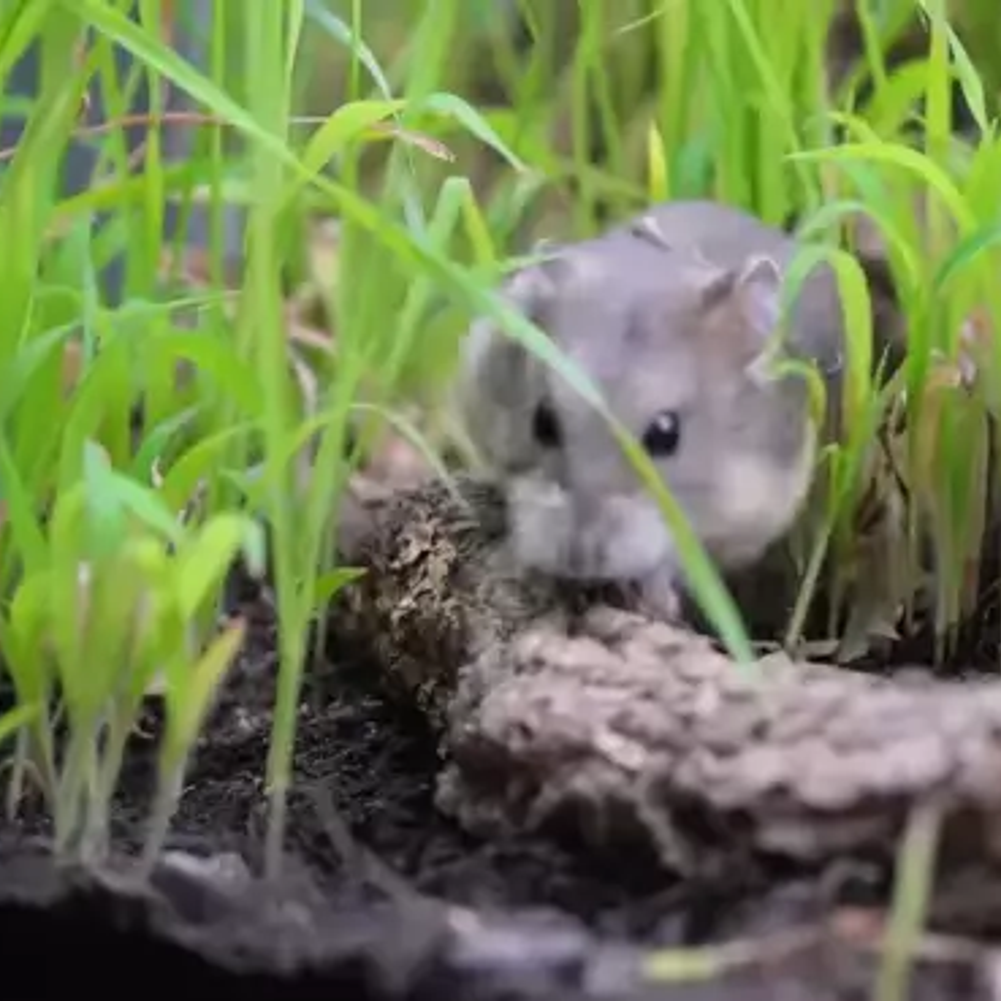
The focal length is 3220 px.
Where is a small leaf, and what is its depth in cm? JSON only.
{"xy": [199, 687], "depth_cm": 55.3}
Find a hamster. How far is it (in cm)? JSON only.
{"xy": [663, 391], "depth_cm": 59.9}
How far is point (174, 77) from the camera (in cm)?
56.2
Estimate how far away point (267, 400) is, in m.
0.560
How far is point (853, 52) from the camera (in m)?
0.576
